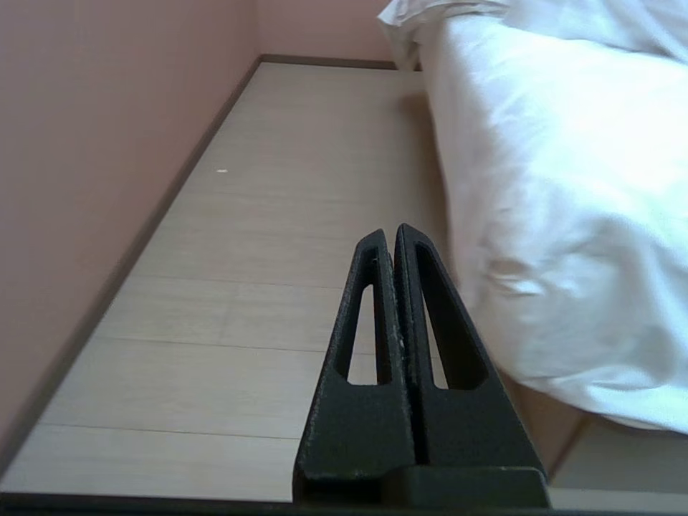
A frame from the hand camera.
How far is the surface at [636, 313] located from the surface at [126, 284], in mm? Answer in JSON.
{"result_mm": 1012}
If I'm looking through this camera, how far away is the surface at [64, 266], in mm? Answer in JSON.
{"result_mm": 869}
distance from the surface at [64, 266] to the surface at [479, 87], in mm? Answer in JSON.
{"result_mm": 787}
